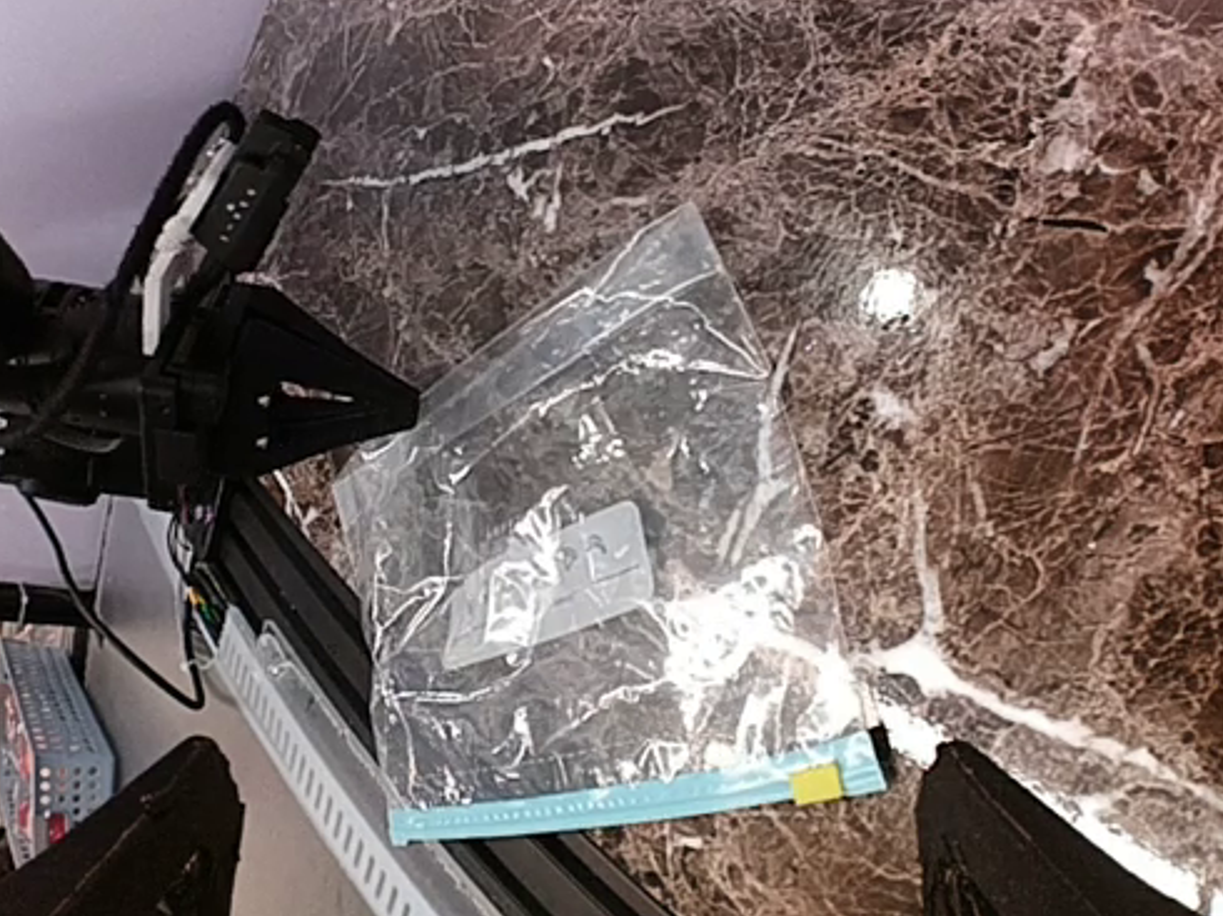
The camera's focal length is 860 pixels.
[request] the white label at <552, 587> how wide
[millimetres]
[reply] about 37 mm
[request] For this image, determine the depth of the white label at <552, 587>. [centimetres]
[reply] about 29.2 cm
